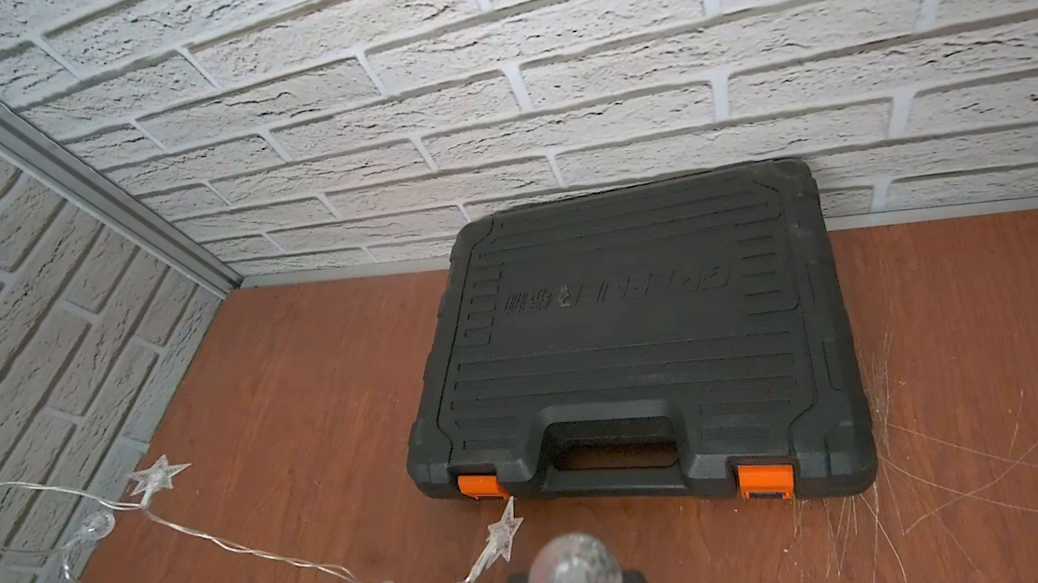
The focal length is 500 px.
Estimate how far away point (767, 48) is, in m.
0.363
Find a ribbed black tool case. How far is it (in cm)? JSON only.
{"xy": [644, 356], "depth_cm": 39.9}
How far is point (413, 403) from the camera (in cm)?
54.8
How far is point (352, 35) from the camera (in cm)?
40.7
